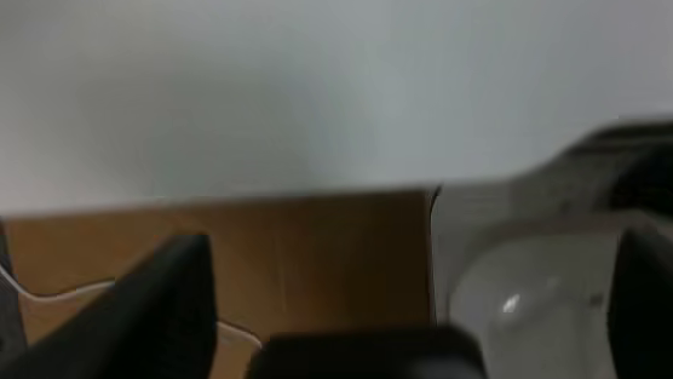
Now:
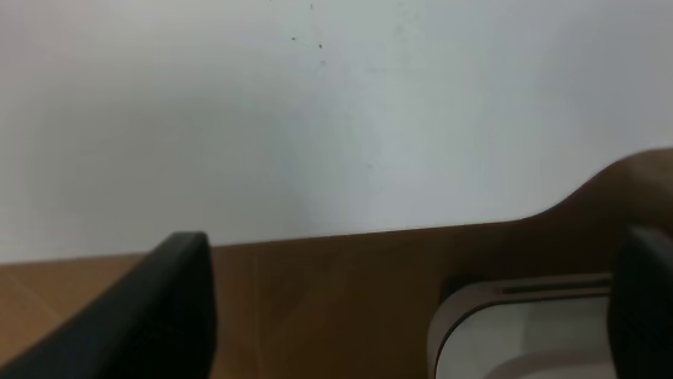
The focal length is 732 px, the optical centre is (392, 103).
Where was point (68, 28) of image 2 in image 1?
[77, 13]
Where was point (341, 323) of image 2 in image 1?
hidden
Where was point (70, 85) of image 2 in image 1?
[85, 66]
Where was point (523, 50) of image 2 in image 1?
[509, 34]
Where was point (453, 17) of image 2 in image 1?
[444, 3]
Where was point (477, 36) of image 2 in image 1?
[466, 21]
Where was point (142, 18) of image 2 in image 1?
[147, 4]
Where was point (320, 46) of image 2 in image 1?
[317, 30]
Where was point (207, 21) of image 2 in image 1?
[209, 6]
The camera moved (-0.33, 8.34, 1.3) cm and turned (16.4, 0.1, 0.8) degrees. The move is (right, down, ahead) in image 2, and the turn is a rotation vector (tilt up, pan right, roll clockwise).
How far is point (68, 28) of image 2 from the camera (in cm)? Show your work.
Same point in image 1: (77, 13)
Lens distortion: small
Without the rotation = (77, 13) rotated by (-16.4, -0.1, -0.8) degrees = (74, 229)
Shift in y = 229 − 28 = 201 px
Pixels from centre = 229 − 103 = 126 px
Depth = (focal length × move down − pixels from centre × move ahead) / shift = (732 × 8.34 − 126 × 1.3) / 201 = (6104.88 − 163.8) / 201 = 5941.08 / 201 = 29.6 cm
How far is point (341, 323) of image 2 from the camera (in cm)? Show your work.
Same point in image 1: hidden, so can't triangulate
Depth by eye ≈ 79.7 cm
